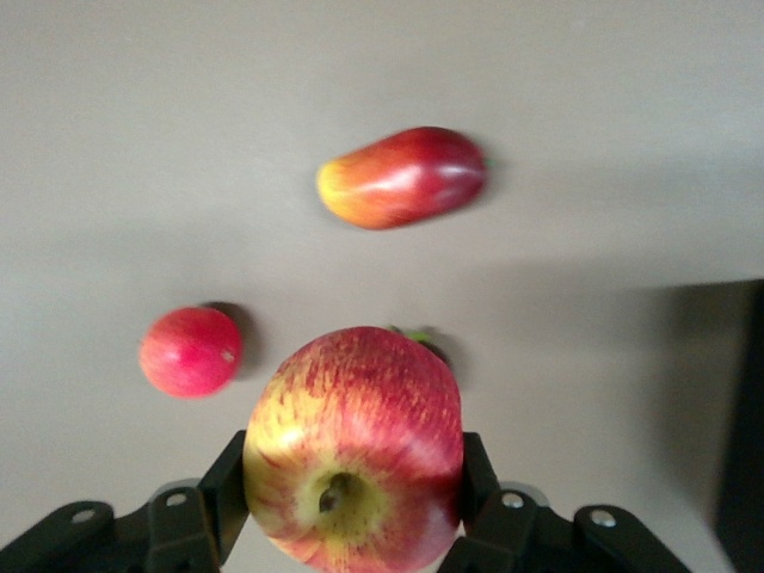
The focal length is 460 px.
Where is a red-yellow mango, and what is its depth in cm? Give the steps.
Position in the image: (402, 178)
Edge pixels: (324, 205), (482, 153)
Apparent size = sqrt((482 - 324)^2 + (205 - 153)^2) = 166 px
Physical size: about 11.6 cm
Depth = focal length * physical size / apparent size = 460 * 11.6 / 166 = 32.1 cm
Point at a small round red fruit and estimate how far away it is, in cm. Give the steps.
Position in the image: (190, 350)
Edge pixels: (139, 353), (242, 353)
Apparent size = 242 - 139 = 103 px
Physical size: about 8.1 cm
Depth = focal length * physical size / apparent size = 460 * 8.1 / 103 = 36.2 cm
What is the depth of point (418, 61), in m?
0.341
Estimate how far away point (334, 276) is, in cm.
39.1
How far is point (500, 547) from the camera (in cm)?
9.0
